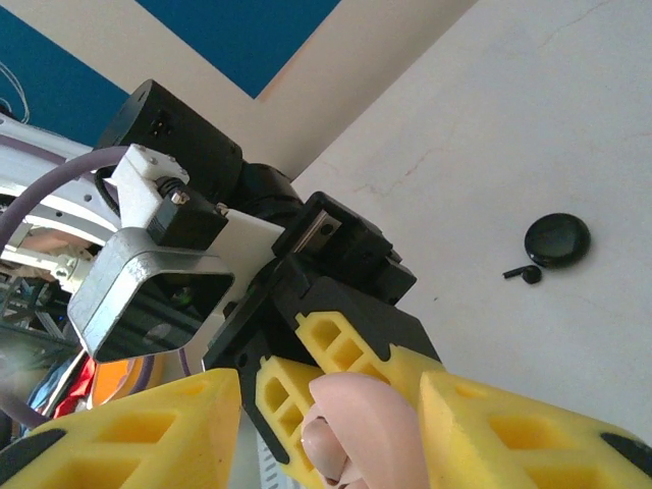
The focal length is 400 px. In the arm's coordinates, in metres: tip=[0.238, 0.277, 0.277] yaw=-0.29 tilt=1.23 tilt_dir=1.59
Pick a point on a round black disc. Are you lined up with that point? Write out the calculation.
Round black disc: at (558, 240)
Where the gripper would land, going straight down: (372, 403)
Gap right in the image ≈ 0.036 m
Gap up in the image ≈ 0.170 m
Image right, in the arm's axes = (cos(yaw), sin(yaw)) = (cos(-0.29), sin(-0.29)) = (0.958, -0.286)
Image up, in the arm's axes = (-sin(yaw), cos(yaw)) = (0.286, 0.958)
Move = gap right * image right + gap up * image up = 0.036 * (0.958, -0.286) + 0.170 * (0.286, 0.958) = (0.083, 0.153) m
Target = tip + move = (0.238, 0.277) + (0.083, 0.153) = (0.321, 0.430) m
Length of the move = sqrt(0.083^2 + 0.153^2) = 0.174 m
Lined up (within 0.02 m)? 0.174 >= 0.02, so no
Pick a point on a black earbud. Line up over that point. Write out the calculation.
Black earbud: at (524, 273)
Where the gripper would land, going straight down: (372, 403)
Gap right in the image ≈ 0.000 m
Gap up in the image ≈ 0.160 m
Image right, in the arm's axes = (cos(yaw), sin(yaw)) = (cos(-0.29), sin(-0.29)) = (0.958, -0.286)
Image up, in the arm's axes = (-sin(yaw), cos(yaw)) = (0.286, 0.958)
Move = gap right * image right + gap up * image up = 0.000 * (0.958, -0.286) + 0.160 * (0.286, 0.958) = (0.046, 0.153) m
Target = tip + move = (0.238, 0.277) + (0.046, 0.153) = (0.284, 0.430) m
Length of the move = sqrt(0.046^2 + 0.153^2) = 0.160 m
Already lined up (within 0.02 m)? 0.160 >= 0.02, so no
